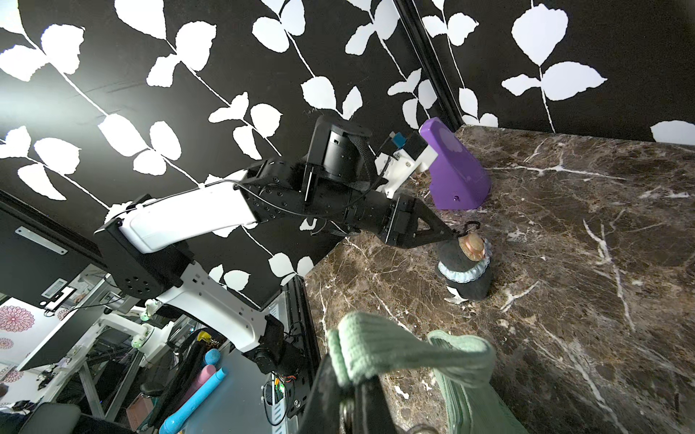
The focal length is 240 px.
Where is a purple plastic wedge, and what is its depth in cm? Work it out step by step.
Location: (459, 186)
Edge pixels: (450, 131), (464, 209)
Span in the image = √((464 - 450)² + (209 - 131)²) = 79 px
Real span ≈ 16.2 cm
Distance = focal length · real span / span in the image = 240 · 16.2 / 79 = 49.2 cm
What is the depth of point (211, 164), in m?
0.667
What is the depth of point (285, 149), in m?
0.704
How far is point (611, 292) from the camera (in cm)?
31.7
